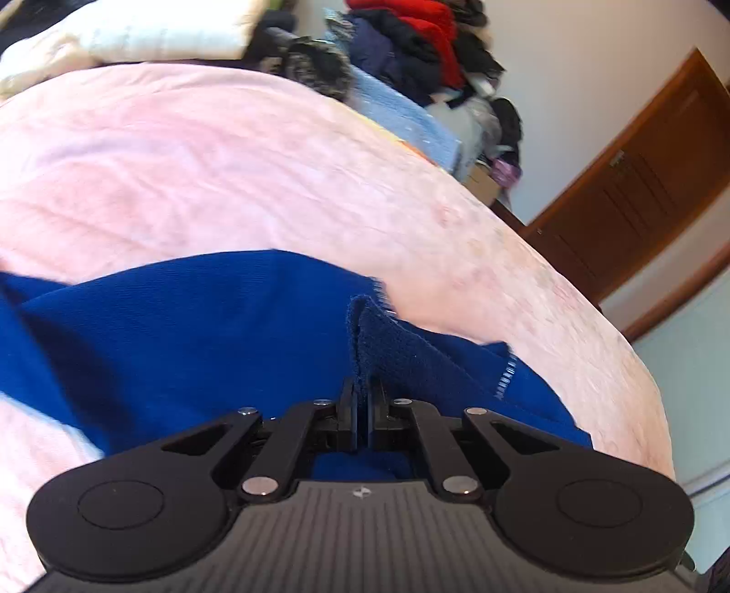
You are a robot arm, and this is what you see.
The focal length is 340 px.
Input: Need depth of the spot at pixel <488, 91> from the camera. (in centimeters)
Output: 137.2
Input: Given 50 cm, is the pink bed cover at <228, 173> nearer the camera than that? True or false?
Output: True.
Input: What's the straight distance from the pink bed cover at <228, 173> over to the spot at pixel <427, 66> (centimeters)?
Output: 131.2
